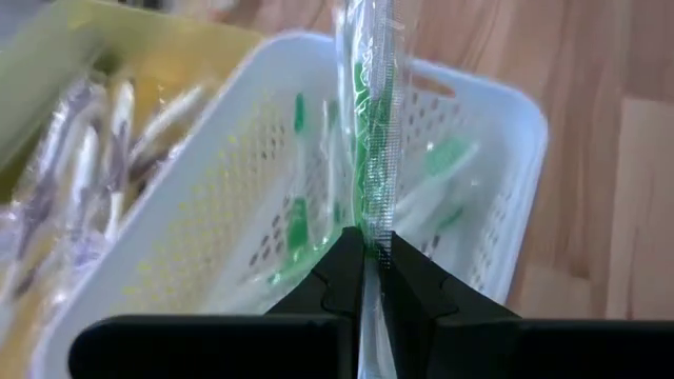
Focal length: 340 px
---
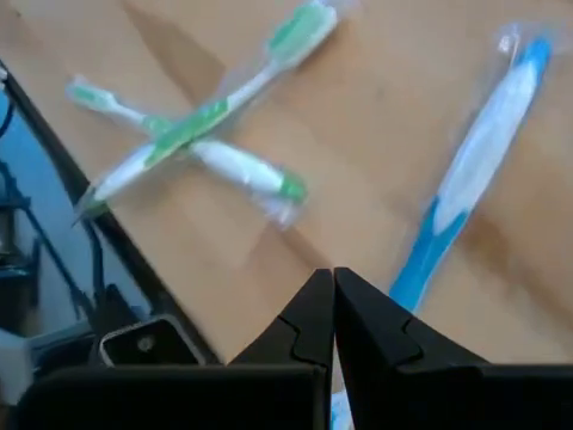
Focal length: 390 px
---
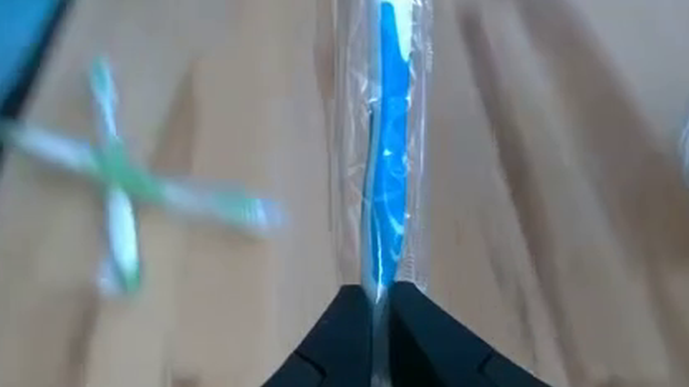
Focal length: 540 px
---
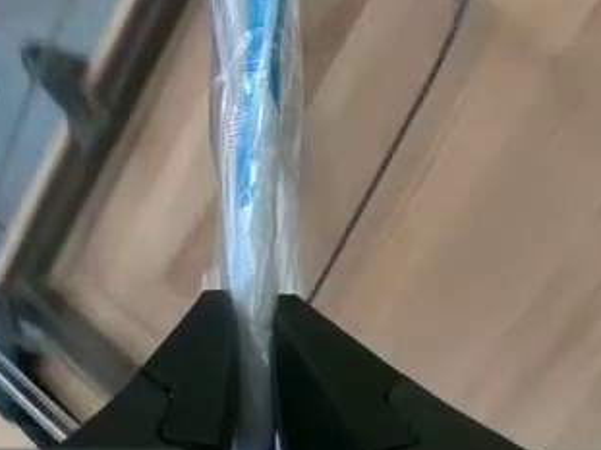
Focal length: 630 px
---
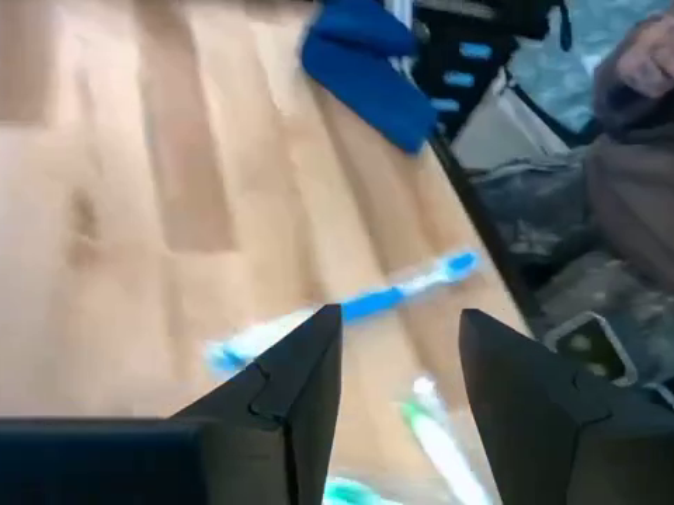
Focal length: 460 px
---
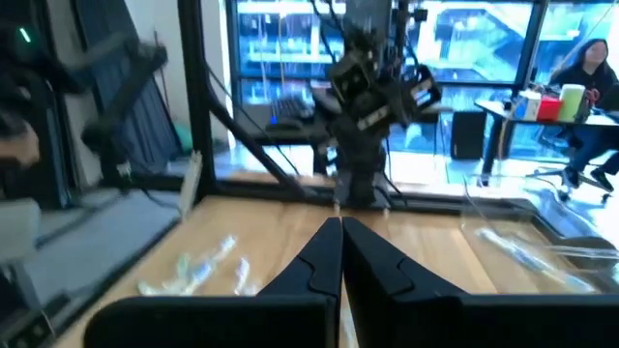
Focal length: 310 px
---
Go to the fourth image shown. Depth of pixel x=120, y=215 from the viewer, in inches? Pixel x=120, y=215 sits about 13.7 inches away.
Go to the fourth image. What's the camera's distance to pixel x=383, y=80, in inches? Its depth is about 11.9 inches.
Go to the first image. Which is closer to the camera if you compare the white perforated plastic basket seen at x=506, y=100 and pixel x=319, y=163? I'd say the white perforated plastic basket seen at x=506, y=100.
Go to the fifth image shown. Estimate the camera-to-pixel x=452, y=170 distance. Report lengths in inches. Roughly 15.1 inches from the viewpoint.
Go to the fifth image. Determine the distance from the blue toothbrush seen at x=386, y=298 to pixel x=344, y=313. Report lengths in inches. I'd say 1.3 inches.
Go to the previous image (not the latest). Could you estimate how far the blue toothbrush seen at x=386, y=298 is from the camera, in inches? Looks like 11.2 inches.
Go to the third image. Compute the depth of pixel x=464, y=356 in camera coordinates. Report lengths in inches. It's 2.8 inches away.
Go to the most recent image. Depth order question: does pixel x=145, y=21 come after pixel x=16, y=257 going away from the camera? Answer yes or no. Yes
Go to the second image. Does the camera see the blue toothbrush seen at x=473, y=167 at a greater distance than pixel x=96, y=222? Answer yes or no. No
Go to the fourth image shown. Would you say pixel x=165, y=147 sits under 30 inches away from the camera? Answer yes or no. Yes
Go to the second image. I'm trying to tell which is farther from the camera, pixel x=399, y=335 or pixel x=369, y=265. Pixel x=369, y=265, by depth.
